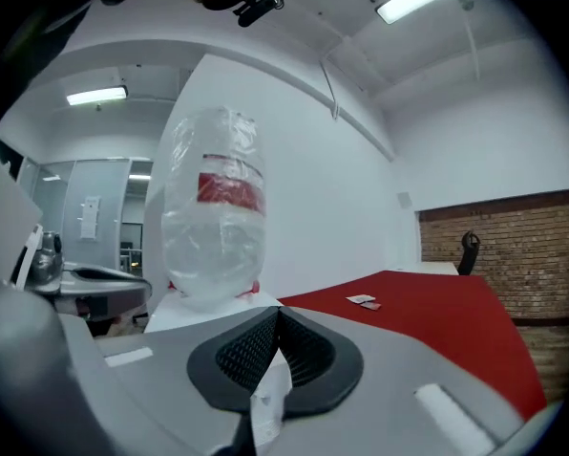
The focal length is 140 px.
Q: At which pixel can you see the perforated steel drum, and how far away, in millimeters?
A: The camera can't see the perforated steel drum from here.
Q: Estimate how far from the lens point (x=149, y=206) is. Use millimeters. Roughly is fine. Tell me briefly.
A: Its depth is about 368mm.
Q: Please compute the straight-line distance between point (x=399, y=223) and point (x=236, y=288). Use millimeters. Roughly is fine. Tell me briefly.
A: About 1819mm apart.
